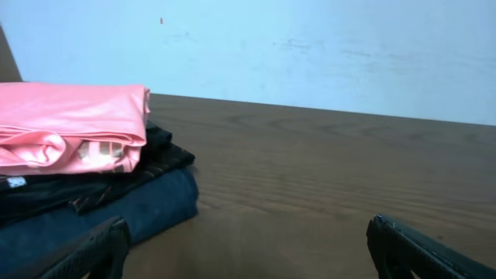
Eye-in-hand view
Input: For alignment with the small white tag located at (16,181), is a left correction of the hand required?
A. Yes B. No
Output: A.
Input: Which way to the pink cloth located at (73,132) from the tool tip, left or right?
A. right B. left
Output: B.
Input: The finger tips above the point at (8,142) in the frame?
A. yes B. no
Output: B.
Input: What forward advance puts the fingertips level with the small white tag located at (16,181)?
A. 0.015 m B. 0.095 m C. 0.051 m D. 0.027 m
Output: B.
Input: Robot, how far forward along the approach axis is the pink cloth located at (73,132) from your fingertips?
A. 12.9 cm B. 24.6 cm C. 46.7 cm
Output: A.
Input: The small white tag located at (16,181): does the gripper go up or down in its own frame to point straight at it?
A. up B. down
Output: B.
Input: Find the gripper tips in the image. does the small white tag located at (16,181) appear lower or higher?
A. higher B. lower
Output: A.
